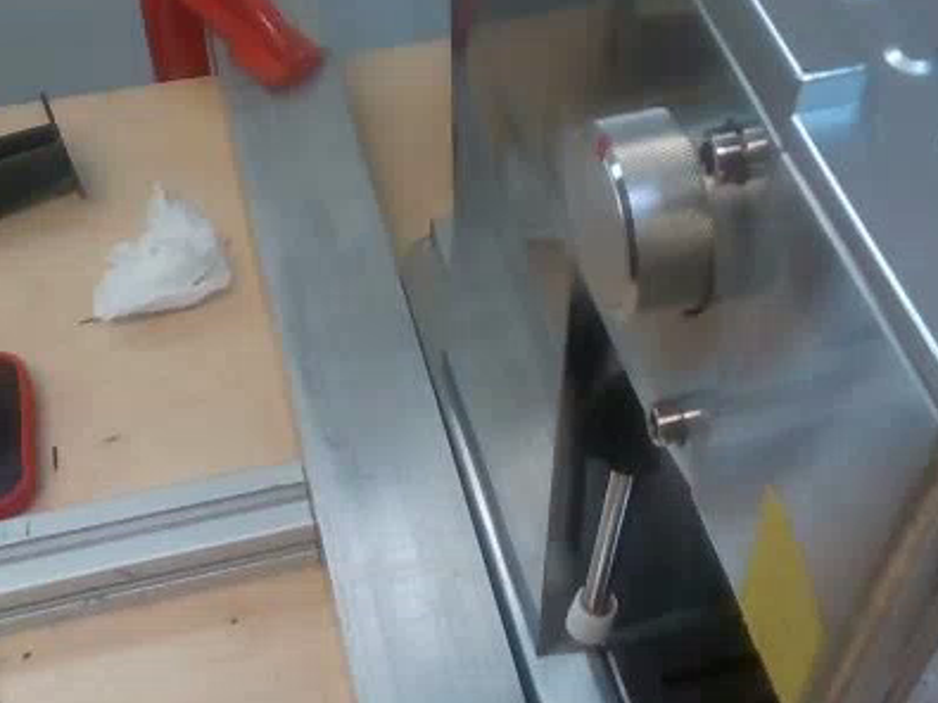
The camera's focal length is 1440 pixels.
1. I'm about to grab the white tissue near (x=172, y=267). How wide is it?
To fit around the white tissue near (x=172, y=267), the fingers should spread 4.2 cm.
